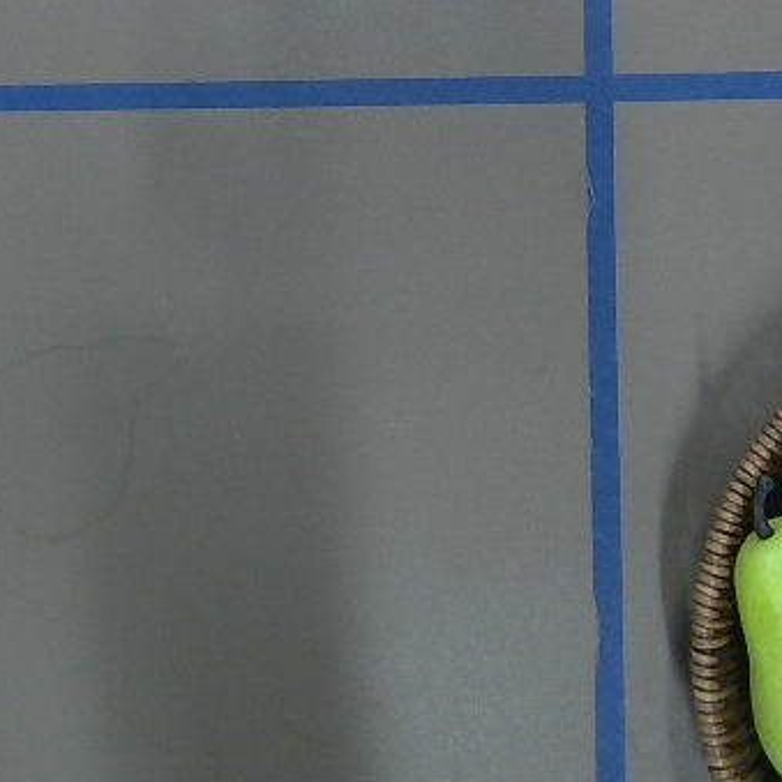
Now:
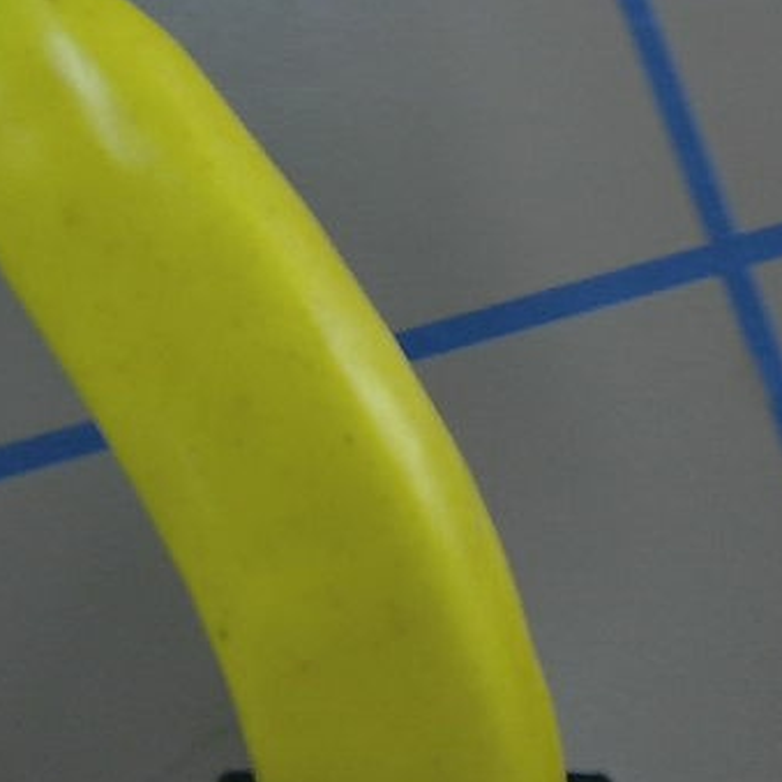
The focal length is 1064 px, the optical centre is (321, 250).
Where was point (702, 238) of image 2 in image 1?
[581, 71]
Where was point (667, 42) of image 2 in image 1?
out of view
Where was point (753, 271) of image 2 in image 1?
[615, 106]
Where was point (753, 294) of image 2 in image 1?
[608, 124]
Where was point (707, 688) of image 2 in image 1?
[464, 438]
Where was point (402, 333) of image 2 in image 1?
[301, 82]
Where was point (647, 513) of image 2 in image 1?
[459, 285]
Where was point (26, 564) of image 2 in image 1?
out of view
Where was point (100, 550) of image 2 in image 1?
[7, 190]
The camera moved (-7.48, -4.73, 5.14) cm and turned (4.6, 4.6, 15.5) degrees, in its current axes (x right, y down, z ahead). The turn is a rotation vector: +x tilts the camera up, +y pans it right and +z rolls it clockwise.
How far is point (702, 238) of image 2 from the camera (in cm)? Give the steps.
In image 1: (581, 71)
Lens distortion: small
Without the rotation = (581, 71) rotated by (-4.6, -4.6, -15.5) degrees = (446, 109)
Shift in x = 446 - 702 = -256 px
Pixels from centre = 446 - 321 = 125 px
Depth = (focal length * move right - pixels from centre * move ahead) / shift = (1064 * (-7.48) - 125 * 5.14) / (-256) = (-7958.72 - 642.5) / (-256) = -8601.22 / (-256) = 33.6 cm
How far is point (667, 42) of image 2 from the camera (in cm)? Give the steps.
In image 1: out of view, so can't triangulate
Depth ≈ 34.6 cm
